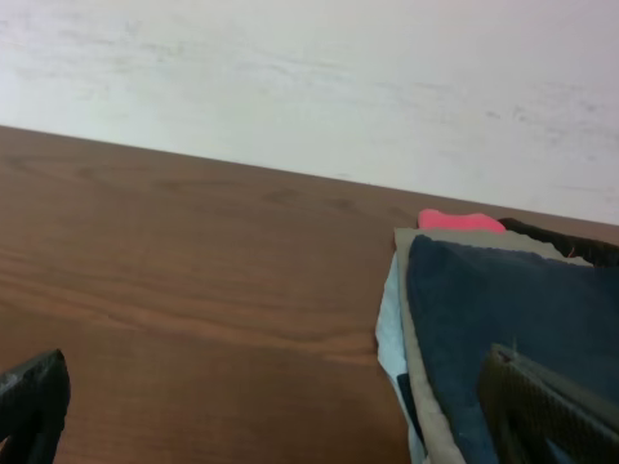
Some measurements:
Q: So how far away from us is the spot at (421, 231) in this picture?
1: 48.1 cm 2: 230.0 cm 3: 105.2 cm
A: 1: 48.1 cm
Q: Camera-to-spot at (481, 347) range?
1: 62.5 cm 2: 31.6 cm
A: 2: 31.6 cm
Q: what depth is the spot at (204, 72) at
1: 52.6 cm 2: 26.3 cm
A: 1: 52.6 cm
Q: Is the spot at (553, 18) further back in the scene than the spot at (409, 307)?
1: Yes 2: No
A: 1: Yes
Q: Let me check the distance from the spot at (204, 72) to the spot at (481, 347).
1: 44.2 cm 2: 25.1 cm
A: 1: 44.2 cm
Q: What distance is there between the spot at (421, 231) and the spot at (553, 18)?
1: 29.5 cm 2: 45.6 cm
A: 1: 29.5 cm
Q: Any idea how far the spot at (547, 44) is from the spot at (409, 307)?
1: 82.5 cm 2: 38.1 cm
A: 2: 38.1 cm
